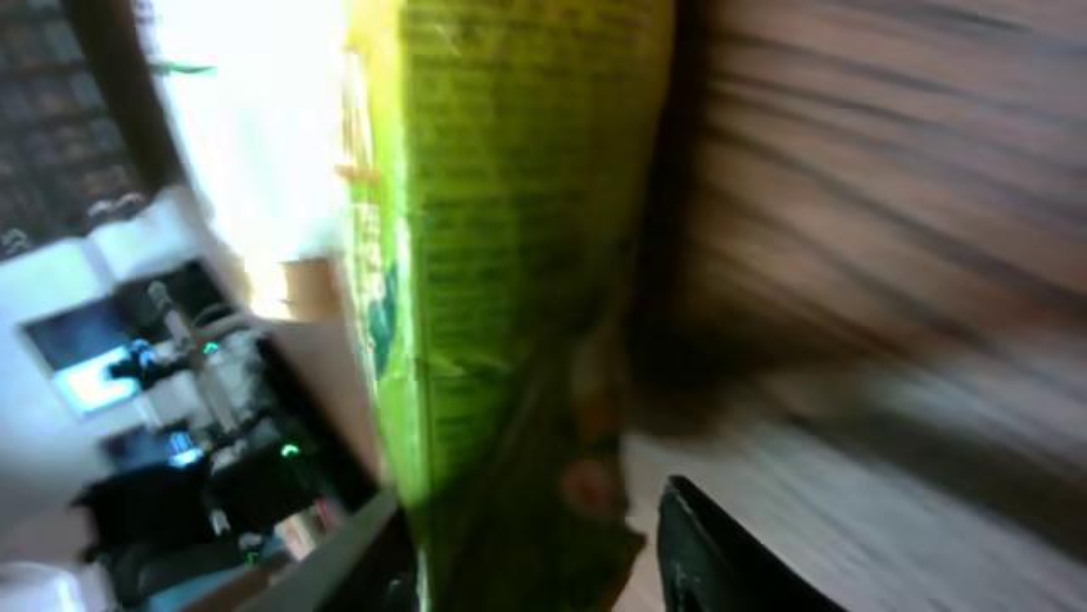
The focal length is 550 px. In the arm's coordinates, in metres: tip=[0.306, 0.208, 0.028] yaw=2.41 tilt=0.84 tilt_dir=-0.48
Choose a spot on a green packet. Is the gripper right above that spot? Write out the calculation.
Green packet: pixel (503, 92)
Where the gripper would land: (671, 400)
Offset right in the picture ≈ -0.009 m
Offset up in the picture ≈ 0.066 m
Picture right, in the arm's axes = (cos(yaw), sin(yaw)) = (cos(2.41), sin(2.41)) = (-0.744, 0.668)
Picture up, in the arm's axes = (-sin(yaw), cos(yaw)) = (-0.668, -0.744)
Move = offset right * picture right + offset up * picture up = -0.009 * (-0.744, 0.668) + 0.066 * (-0.668, -0.744) = (-0.037, -0.055) m
Goal = tip + move = (0.306, 0.208) + (-0.037, -0.055) = (0.269, 0.153) m
Distance to move = sqrt((-0.037)^2 + (-0.055)^2) = 0.066 m
Lined up (within 0.02 m)? 0.066 >= 0.02, so no
